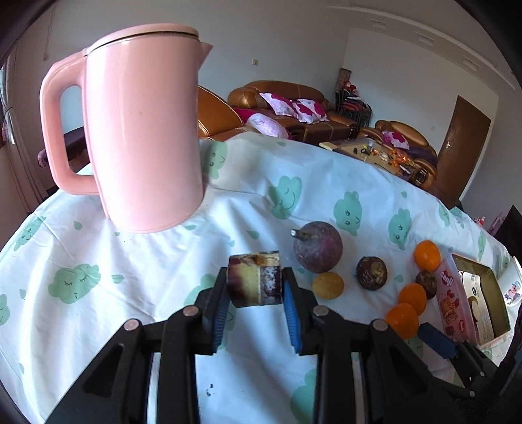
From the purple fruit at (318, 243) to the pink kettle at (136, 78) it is 21.0 centimetres.
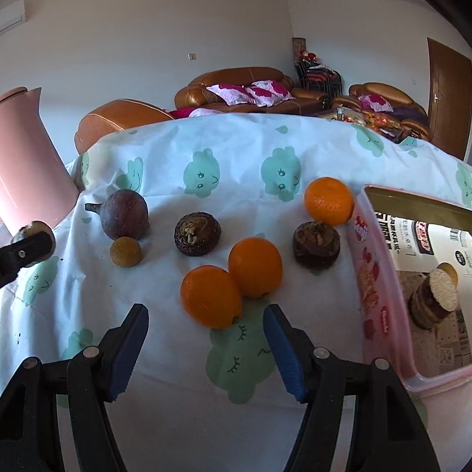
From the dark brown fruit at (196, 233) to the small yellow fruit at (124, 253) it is 6.1 centimetres.
